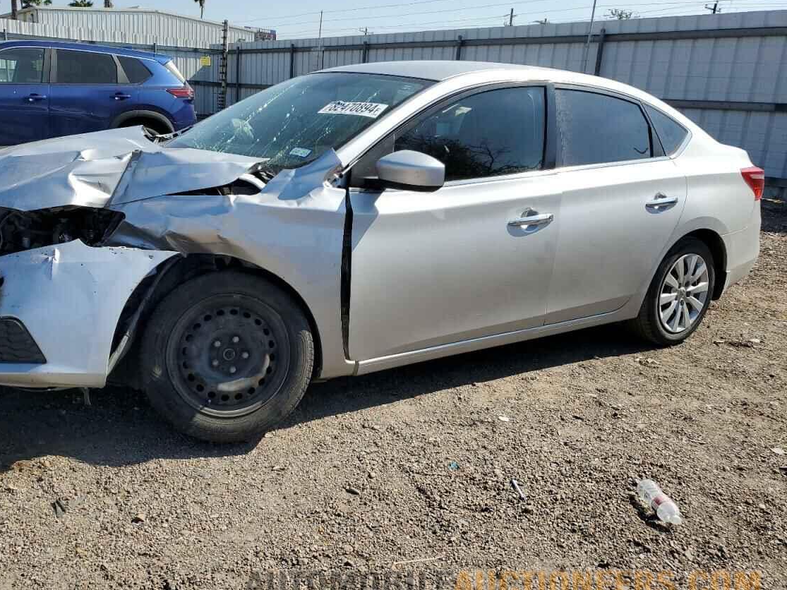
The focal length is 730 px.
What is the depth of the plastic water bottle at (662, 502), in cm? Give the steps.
Opposite edges: (637, 481), (679, 525)
Actual span ≈ 25.5 cm
Span in the image = √((679 - 637)² + (525 - 481)²) = 61 px
Distance from the camera = focal length · actual span / span in the image = 730 · 25.5 / 61 = 305.2 cm
